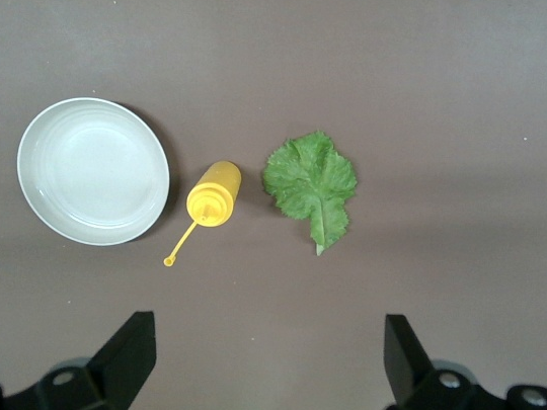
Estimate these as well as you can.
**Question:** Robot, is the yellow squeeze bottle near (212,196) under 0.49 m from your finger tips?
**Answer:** Yes

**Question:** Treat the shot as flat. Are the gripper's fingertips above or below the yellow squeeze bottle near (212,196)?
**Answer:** Below

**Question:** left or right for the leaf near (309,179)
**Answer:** Right

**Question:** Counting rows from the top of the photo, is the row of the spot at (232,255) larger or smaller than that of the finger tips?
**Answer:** Smaller

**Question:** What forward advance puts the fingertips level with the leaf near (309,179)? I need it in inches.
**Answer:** 14 in

